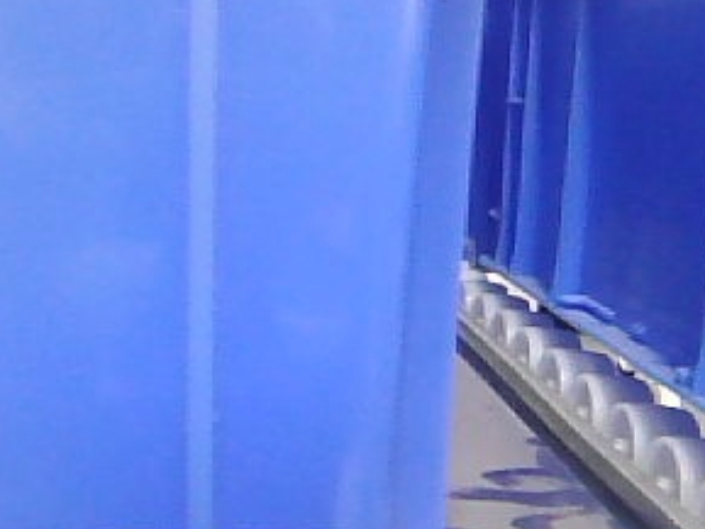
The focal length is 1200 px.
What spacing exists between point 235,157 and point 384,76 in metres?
0.03

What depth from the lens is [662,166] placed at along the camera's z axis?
417mm

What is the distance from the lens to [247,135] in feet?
0.58

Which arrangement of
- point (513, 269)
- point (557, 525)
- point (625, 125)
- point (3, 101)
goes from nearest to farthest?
point (3, 101)
point (557, 525)
point (625, 125)
point (513, 269)

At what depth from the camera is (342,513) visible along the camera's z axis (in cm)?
20.0

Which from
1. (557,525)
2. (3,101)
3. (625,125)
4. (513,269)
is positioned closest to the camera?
(3,101)

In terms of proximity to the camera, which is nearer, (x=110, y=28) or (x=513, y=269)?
(x=110, y=28)

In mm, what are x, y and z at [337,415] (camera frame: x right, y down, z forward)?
(-2, 24, 195)

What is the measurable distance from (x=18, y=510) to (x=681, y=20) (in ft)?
0.92

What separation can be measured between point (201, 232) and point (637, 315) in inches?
11.10

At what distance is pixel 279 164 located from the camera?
17.9cm

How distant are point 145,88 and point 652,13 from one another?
0.28m

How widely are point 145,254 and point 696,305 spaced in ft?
0.78

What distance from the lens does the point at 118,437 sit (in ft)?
0.62

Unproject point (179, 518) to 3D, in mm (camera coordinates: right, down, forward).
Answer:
(-28, 41, 191)

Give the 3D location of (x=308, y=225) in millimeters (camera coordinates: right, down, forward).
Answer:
(-7, -6, 184)

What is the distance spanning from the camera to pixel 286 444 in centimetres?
19.4

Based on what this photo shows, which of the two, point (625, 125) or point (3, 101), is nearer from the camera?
point (3, 101)

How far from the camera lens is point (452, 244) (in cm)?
19.5

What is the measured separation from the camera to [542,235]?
21.05 inches

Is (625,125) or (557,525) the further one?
(625,125)

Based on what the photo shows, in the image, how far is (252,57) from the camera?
0.17 metres

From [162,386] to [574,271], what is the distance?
1.096 feet
